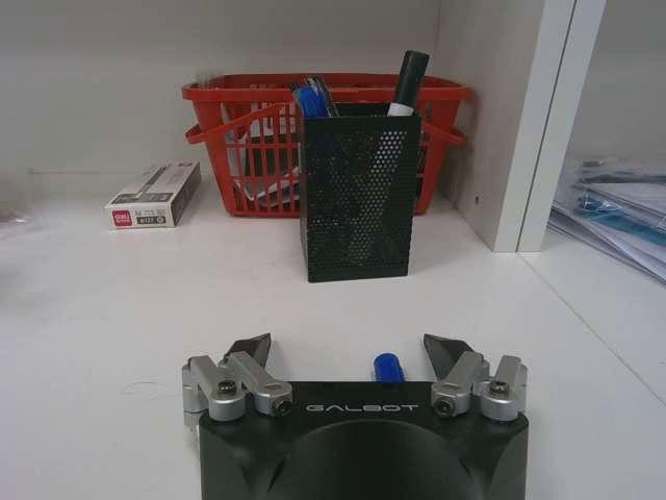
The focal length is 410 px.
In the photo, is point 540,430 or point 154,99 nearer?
point 540,430

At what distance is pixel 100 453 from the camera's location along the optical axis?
166 mm

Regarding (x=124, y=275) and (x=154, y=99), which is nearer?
(x=124, y=275)

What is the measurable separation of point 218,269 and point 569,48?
0.912ft

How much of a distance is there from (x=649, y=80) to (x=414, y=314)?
484 mm

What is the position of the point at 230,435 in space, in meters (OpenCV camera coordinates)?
(-0.027, 0.052, 0.115)

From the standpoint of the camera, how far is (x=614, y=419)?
7.16 inches

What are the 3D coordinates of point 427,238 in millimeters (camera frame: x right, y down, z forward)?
(85, -13, 348)

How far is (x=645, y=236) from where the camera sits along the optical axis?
0.304 meters

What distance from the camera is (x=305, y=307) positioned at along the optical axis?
25.8 cm

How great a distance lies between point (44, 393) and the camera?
19.4 cm

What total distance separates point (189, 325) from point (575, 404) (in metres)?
0.207

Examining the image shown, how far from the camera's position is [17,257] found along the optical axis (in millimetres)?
317

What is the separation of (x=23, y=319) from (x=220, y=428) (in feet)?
0.657

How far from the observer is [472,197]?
1.189ft

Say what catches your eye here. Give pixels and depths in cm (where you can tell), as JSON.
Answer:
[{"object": "blue pen", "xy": [387, 366], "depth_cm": 19.1}, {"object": "red basket", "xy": [260, 125], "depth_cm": 32.6}, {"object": "black mesh pen holder", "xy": [360, 198]}, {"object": "small box", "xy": [153, 194], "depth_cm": 38.0}]

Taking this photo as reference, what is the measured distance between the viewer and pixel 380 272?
28.6 cm

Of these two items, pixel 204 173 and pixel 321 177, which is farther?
pixel 204 173
